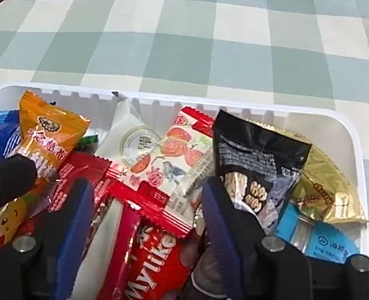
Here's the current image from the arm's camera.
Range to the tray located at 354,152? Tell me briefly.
Looks like 176 millimetres.
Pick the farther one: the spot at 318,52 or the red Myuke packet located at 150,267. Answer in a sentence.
The spot at 318,52 is the more distant one.
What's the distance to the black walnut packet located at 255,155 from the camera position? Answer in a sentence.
It's about 130 millimetres away.
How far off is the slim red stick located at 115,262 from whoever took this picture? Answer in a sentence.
The depth is 139 millimetres.
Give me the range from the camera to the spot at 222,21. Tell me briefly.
Depth: 278 millimetres.
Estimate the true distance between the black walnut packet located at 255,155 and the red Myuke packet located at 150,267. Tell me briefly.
Looks like 75 millimetres.
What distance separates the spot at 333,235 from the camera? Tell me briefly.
Roughly 141 millimetres.
